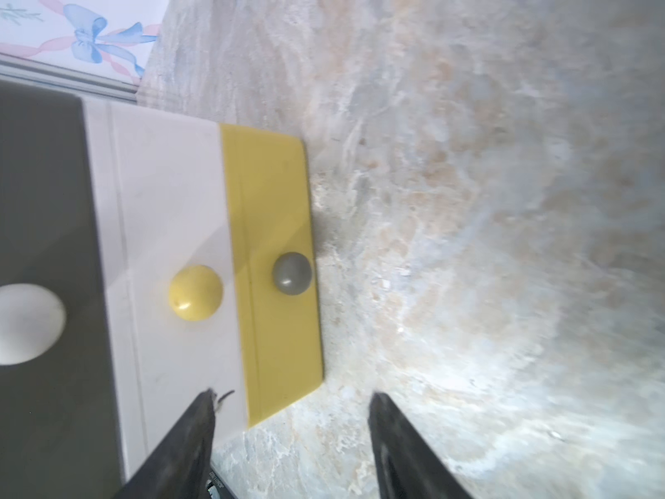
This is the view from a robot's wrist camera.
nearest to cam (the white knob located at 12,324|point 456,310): The white knob located at 12,324.
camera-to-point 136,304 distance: 13.1 cm.
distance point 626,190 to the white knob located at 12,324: 24.4 cm.
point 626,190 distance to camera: 11.9 cm.
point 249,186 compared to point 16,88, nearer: Point 16,88.
